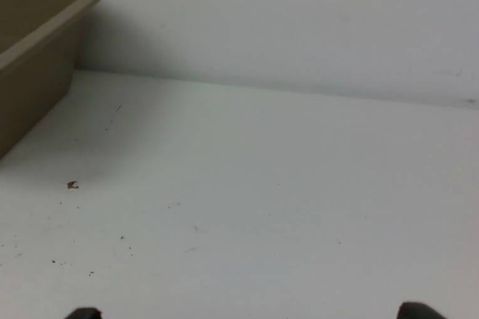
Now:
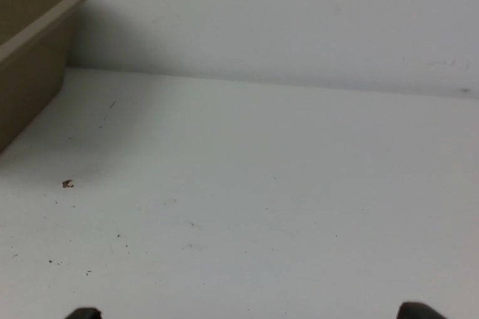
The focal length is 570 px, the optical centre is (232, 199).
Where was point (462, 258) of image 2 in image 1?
[465, 268]
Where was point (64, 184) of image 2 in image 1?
[69, 185]
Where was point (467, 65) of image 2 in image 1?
[473, 76]
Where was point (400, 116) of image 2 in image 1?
[404, 125]
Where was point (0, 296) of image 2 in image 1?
[2, 294]
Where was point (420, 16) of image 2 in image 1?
[427, 26]
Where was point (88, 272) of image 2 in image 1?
[90, 272]
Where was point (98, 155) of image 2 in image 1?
[103, 157]
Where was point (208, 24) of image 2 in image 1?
[215, 30]
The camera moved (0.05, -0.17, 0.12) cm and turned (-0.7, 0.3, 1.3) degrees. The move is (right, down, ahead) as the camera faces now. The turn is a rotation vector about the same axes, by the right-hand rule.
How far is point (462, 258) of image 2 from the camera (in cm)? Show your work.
Same point in image 1: (465, 268)
Lens distortion: small
Without the rotation = (465, 268) rotated by (0.7, -0.3, -1.3) degrees = (463, 256)
Parallax in y = 256 − 258 = -2 px, too small to triangulate
Estimated depth ≈ 36.6 cm
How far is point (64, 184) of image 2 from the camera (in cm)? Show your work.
Same point in image 1: (69, 185)
Lens distortion: small
Without the rotation = (69, 185) rotated by (0.7, -0.3, -1.3) degrees = (65, 182)
Parallax in y = 182 − 184 = -2 px, too small to triangulate
Estimated depth ≈ 42.1 cm
